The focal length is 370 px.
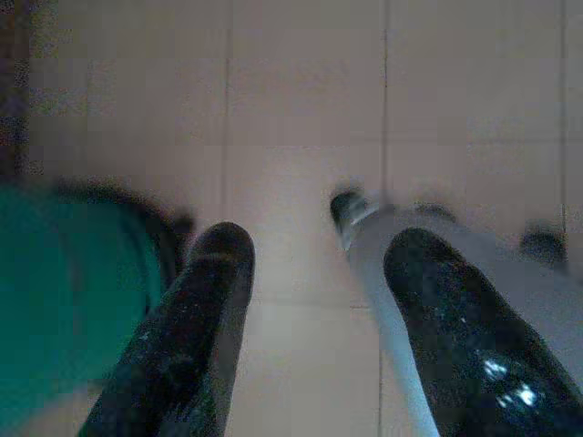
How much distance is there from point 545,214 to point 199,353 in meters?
0.696

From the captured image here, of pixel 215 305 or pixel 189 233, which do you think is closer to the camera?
pixel 215 305

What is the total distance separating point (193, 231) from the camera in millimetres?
685

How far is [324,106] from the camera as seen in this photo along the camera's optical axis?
64.6 cm

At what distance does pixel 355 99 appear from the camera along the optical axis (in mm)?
640

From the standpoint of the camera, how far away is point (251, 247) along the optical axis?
0.328 ft

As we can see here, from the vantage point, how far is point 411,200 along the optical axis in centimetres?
63.5

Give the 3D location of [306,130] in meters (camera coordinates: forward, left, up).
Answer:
(0.650, -0.018, 0.150)

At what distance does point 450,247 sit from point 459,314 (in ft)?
0.083

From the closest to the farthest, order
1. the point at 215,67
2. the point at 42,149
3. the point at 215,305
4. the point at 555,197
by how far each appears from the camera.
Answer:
the point at 215,305 → the point at 555,197 → the point at 215,67 → the point at 42,149

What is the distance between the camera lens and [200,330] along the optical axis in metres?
0.061

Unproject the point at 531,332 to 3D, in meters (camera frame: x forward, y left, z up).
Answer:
(0.062, -0.040, -0.020)

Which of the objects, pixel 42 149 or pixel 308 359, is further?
pixel 42 149

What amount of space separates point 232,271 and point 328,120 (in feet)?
1.964

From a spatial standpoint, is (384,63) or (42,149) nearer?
(384,63)

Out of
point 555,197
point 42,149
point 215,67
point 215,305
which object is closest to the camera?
point 215,305

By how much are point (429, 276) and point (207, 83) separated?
683mm

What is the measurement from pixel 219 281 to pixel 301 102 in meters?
0.618

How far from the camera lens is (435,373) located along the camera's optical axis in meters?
0.073

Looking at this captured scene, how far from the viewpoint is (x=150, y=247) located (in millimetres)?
622

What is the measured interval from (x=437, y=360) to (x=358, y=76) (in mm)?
637

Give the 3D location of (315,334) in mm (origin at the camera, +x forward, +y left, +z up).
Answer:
(651, -34, -211)

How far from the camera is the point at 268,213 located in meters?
0.662
